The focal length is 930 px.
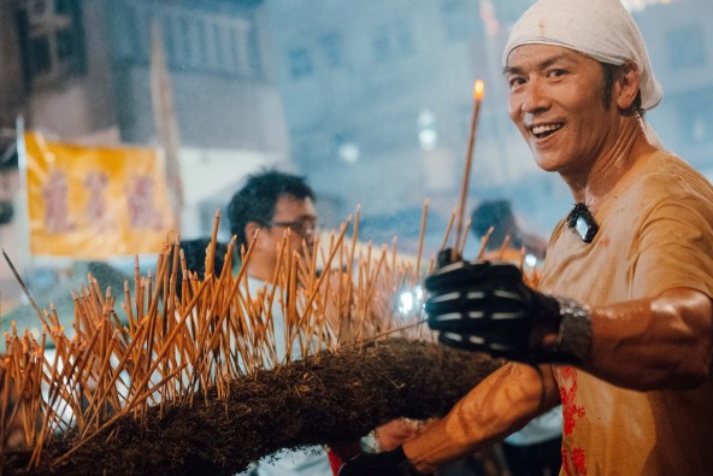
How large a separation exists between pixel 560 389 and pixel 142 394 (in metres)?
1.03

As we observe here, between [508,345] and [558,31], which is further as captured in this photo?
[558,31]

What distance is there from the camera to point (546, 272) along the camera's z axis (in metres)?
2.38

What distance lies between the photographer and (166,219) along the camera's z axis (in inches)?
544

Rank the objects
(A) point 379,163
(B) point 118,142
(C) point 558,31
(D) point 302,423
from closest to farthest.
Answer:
(C) point 558,31 < (D) point 302,423 < (B) point 118,142 < (A) point 379,163

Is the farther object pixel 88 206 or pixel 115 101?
pixel 115 101

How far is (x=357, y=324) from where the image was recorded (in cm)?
304

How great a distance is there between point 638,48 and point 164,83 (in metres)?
16.3

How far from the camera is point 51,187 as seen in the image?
12196mm

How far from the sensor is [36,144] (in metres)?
12.1

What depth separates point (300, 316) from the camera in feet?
9.87

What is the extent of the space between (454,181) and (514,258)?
23.7 meters

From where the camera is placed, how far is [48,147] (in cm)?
1226

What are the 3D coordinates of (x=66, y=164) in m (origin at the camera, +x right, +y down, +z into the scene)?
(-3.71, -0.95, 12.38)

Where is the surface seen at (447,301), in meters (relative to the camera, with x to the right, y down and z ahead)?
(0.16, 0.11, 1.67)

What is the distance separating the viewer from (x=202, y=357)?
102 inches

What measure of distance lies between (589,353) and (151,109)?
18524 millimetres

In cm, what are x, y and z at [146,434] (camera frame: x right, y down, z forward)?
(-51, 48, 237)

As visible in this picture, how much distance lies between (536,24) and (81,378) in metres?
1.43

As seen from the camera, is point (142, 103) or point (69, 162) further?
point (142, 103)

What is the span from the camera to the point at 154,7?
2016cm

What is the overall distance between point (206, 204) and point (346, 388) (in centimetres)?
1920

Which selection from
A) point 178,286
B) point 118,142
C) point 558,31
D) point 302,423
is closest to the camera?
point 558,31
